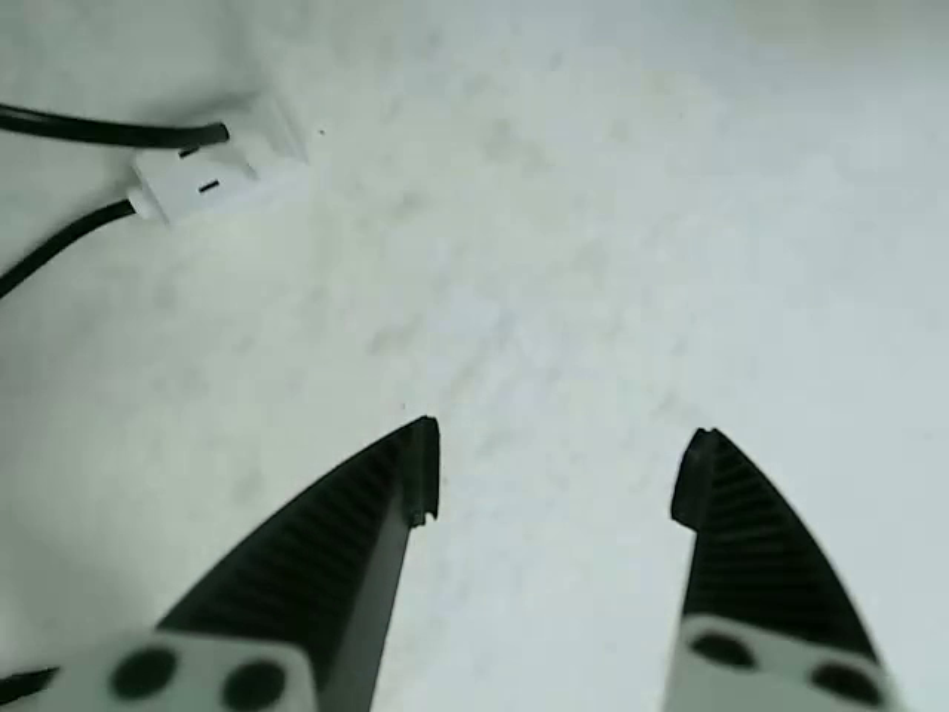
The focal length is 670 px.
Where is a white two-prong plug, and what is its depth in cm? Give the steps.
Pixel: (189, 181)
Edge pixels: (139, 185), (296, 137)
Apparent span = √((296 - 139)² + (185 - 137)²) = 164 px
Physical span ≈ 5.5 cm
Depth = focal length × physical span / apparent span = 670 × 5.5 / 164 = 22.5 cm
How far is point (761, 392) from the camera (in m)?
0.277
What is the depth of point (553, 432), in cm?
26.7
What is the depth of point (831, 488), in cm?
29.0
